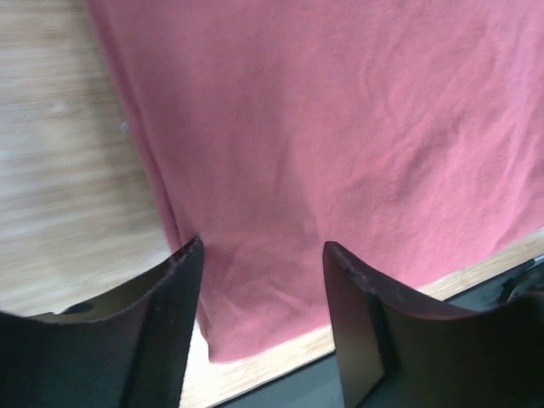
1. Which one is closer to the lens, the spot at pixel (x=96, y=250) or the spot at pixel (x=354, y=292), in this image? Use a full sentence.
For the spot at pixel (x=96, y=250) versus the spot at pixel (x=354, y=292), closer to the camera is the spot at pixel (x=354, y=292).
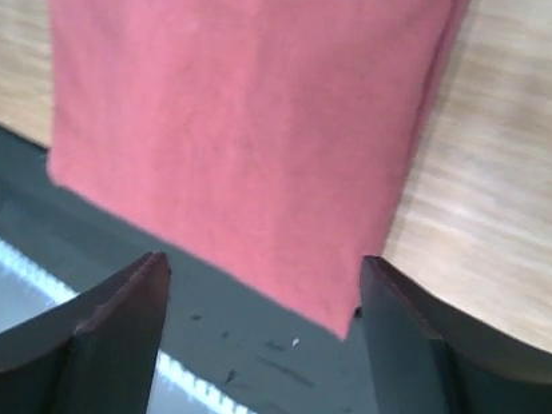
2. Which one is closer to the lens, the spot at pixel (x=143, y=110) or the spot at pixel (x=389, y=329), in this image? Use a full sentence.
For the spot at pixel (x=143, y=110) versus the spot at pixel (x=389, y=329), closer to the camera is the spot at pixel (x=389, y=329).
